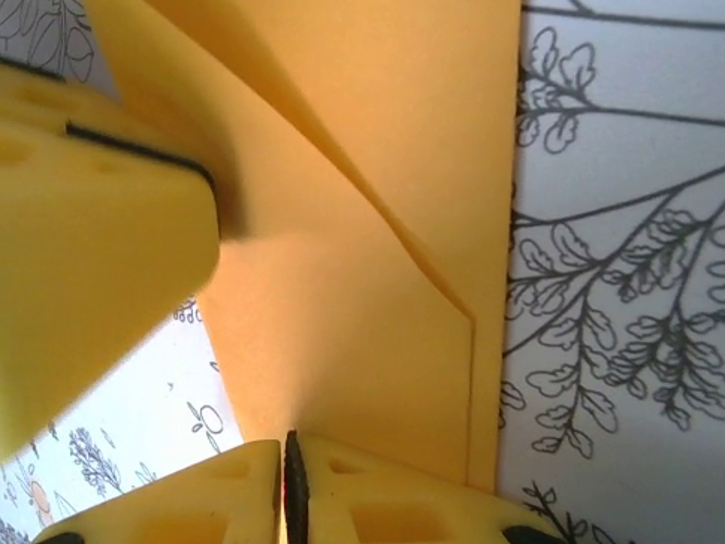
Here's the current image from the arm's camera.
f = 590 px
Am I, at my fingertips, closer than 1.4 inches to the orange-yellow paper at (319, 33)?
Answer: Nope.
